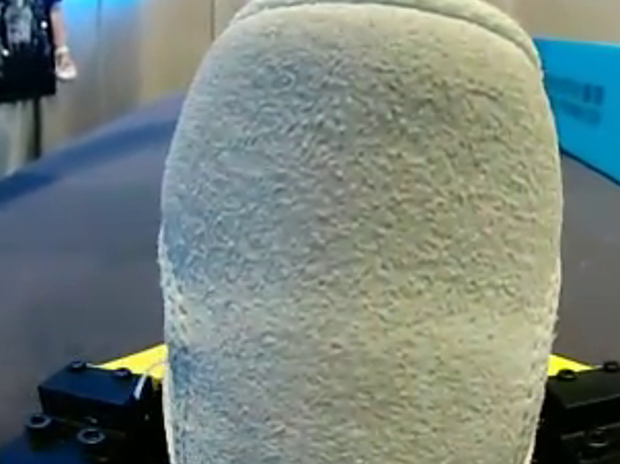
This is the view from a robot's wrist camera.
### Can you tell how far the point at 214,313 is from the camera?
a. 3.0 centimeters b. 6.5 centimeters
b. 6.5 centimeters

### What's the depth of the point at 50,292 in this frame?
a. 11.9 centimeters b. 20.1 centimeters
b. 20.1 centimeters

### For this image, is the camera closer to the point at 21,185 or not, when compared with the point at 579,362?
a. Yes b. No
b. No

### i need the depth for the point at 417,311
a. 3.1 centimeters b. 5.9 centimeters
b. 5.9 centimeters

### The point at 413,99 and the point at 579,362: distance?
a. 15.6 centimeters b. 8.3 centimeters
a. 15.6 centimeters

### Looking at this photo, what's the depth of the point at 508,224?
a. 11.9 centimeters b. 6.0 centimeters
b. 6.0 centimeters

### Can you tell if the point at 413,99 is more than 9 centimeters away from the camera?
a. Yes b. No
b. No

